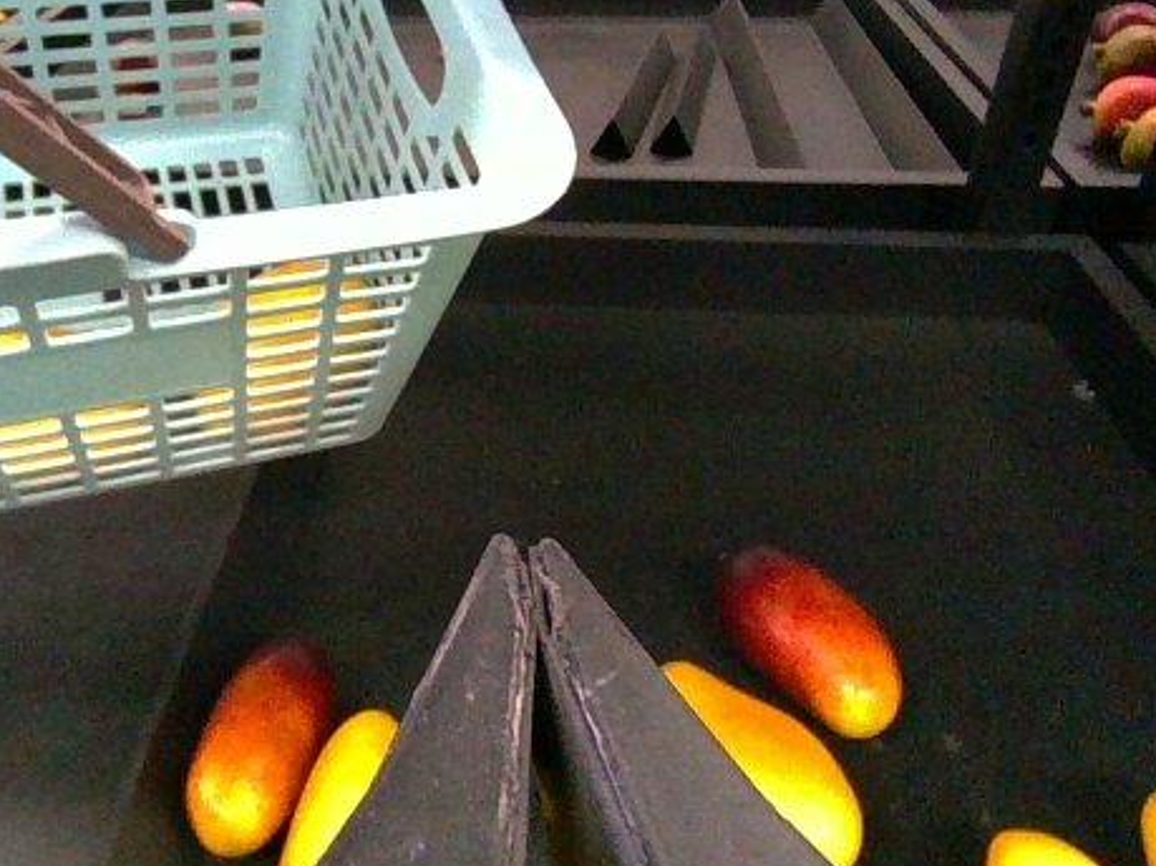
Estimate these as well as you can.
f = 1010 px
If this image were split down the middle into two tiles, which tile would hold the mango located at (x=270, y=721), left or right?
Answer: left
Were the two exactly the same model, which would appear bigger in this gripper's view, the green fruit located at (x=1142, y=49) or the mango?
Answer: the mango
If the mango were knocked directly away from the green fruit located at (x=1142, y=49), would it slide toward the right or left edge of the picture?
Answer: left
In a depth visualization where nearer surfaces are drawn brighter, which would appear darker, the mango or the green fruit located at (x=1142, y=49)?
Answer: the green fruit
